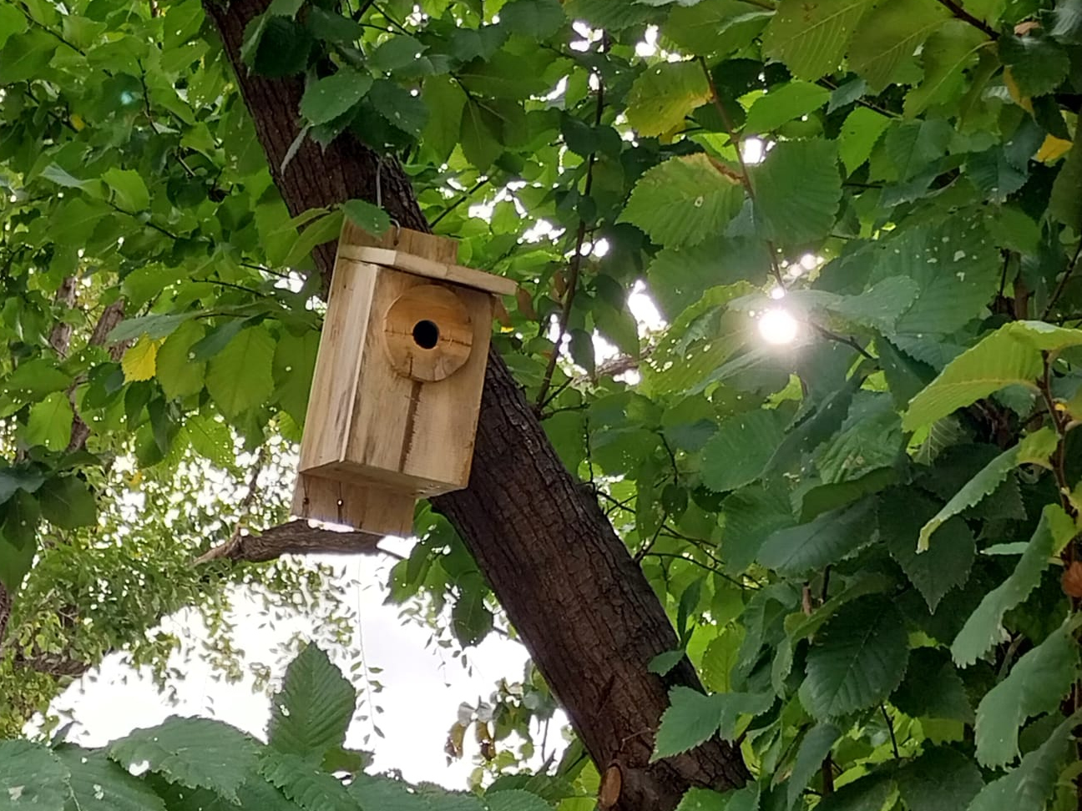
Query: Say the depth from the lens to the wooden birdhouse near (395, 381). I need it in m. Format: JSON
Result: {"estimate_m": 1.71}
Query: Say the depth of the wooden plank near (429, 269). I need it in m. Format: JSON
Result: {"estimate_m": 1.72}
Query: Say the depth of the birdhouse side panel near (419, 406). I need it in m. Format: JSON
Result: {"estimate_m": 1.71}
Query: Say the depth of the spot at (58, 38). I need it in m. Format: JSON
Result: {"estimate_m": 2.06}
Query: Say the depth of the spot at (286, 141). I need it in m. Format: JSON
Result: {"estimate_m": 1.83}
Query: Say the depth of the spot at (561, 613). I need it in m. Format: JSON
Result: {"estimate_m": 1.79}
